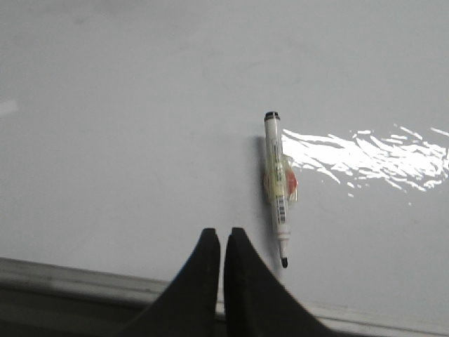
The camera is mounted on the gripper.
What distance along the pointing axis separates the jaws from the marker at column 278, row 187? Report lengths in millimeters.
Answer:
175 millimeters
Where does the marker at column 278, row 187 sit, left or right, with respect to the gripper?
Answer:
right
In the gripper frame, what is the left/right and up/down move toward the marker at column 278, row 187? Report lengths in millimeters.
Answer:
49 millimeters right and 61 millimeters down
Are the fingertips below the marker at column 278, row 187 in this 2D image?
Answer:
yes
